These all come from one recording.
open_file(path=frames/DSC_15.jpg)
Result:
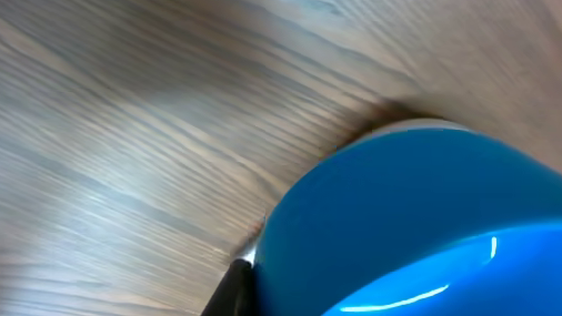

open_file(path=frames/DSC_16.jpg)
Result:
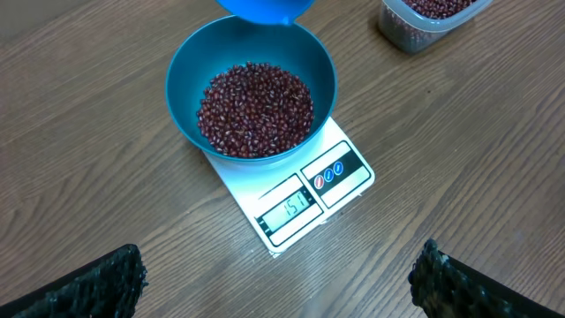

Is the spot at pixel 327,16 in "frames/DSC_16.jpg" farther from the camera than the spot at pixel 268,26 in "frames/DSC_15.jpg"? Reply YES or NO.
YES

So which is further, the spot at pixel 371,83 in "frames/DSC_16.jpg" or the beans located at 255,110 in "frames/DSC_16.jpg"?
spot at pixel 371,83 in "frames/DSC_16.jpg"

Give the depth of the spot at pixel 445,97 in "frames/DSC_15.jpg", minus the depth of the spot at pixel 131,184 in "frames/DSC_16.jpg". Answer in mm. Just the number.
-73

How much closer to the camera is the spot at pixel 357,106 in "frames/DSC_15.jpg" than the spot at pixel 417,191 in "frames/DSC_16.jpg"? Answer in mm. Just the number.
88

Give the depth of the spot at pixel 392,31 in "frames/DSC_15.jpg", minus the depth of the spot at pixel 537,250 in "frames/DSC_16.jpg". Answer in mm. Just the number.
-90

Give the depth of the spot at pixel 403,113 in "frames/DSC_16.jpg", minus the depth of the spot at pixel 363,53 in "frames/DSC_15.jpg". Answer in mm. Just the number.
143

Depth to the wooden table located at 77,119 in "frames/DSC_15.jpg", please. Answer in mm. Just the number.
225

